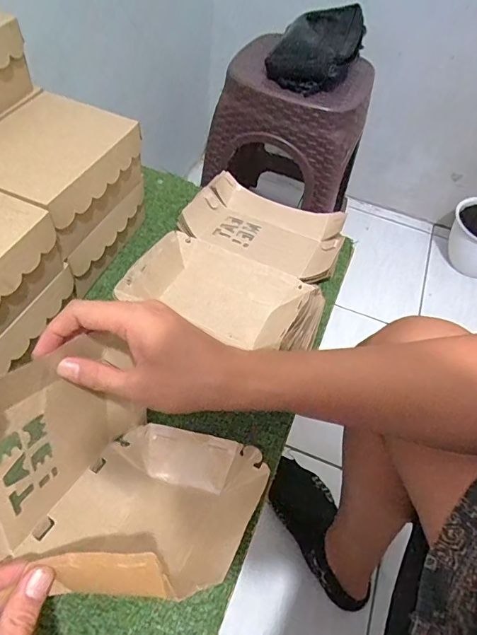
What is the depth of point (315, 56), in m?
0.85
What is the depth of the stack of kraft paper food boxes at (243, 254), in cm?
55.2
